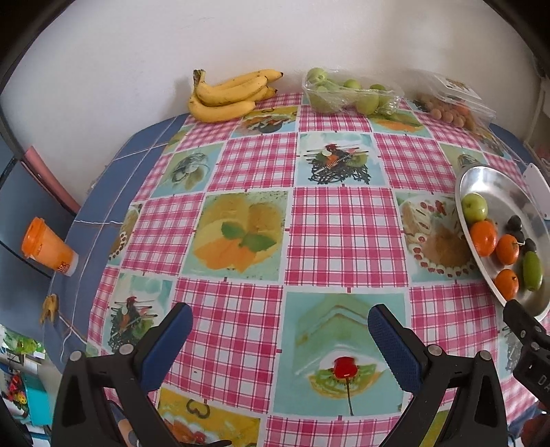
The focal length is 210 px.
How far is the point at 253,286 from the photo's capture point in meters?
0.201

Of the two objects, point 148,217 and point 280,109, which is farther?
point 280,109

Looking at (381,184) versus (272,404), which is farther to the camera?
(381,184)

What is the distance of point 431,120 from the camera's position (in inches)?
11.59

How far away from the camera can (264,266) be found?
209 millimetres

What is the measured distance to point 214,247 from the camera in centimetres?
23.1

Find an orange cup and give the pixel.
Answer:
[48,248]

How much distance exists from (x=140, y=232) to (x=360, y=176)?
321 mm

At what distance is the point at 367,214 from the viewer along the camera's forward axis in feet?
0.713

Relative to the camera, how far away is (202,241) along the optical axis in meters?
0.239

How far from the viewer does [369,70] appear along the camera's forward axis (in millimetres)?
323

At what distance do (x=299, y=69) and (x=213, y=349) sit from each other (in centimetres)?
53.2

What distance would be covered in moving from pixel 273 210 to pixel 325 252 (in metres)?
0.079

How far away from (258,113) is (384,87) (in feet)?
0.896

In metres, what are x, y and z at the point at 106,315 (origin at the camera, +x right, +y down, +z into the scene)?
(-0.242, 0.103, 0.210)

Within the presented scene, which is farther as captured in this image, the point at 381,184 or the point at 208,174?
the point at 208,174

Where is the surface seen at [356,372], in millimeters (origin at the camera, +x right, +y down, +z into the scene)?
(65, 109, 143)

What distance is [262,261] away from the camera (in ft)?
0.697

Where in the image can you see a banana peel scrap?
[50,308]
